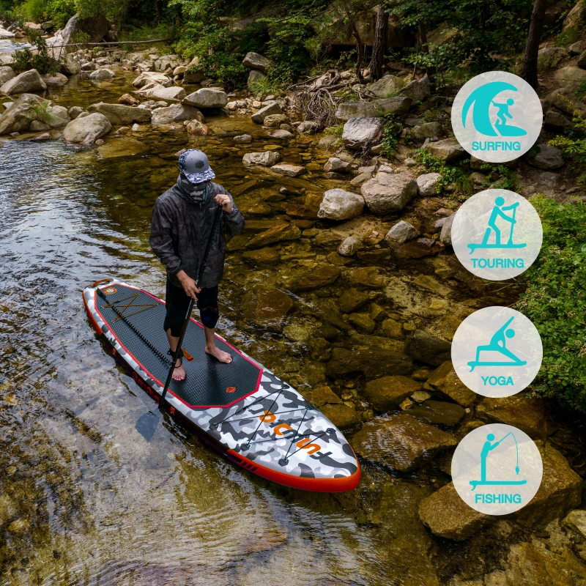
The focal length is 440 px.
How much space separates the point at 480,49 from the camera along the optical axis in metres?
8.49

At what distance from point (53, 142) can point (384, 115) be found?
956 cm

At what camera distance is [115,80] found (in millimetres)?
19984

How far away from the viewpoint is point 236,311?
246 inches

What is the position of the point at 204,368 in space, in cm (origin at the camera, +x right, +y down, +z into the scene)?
(-100, 85, 493)

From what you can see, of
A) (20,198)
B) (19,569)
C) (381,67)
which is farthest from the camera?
(381,67)

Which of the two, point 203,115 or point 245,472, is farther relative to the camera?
point 203,115

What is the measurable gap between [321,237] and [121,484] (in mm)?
5287

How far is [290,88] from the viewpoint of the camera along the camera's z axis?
50.8ft

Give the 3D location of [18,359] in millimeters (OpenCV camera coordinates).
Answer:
(-3346, 808, 5336)

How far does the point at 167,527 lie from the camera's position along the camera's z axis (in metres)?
3.64

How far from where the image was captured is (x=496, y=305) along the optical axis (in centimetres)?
603

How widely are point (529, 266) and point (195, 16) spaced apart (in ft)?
67.1

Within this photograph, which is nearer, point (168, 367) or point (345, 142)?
point (168, 367)

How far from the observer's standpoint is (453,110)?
985 centimetres

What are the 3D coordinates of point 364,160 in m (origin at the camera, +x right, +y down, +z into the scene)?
(1.70, -3.16, 10.41)

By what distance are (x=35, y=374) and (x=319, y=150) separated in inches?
354

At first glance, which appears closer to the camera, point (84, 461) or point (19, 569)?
point (19, 569)

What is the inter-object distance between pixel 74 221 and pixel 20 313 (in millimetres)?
3070

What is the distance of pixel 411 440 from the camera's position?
429 cm

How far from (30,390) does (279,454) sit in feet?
9.88

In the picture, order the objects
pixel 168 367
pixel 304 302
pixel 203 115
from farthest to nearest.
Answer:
pixel 203 115 → pixel 304 302 → pixel 168 367

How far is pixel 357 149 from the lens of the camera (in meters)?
10.8
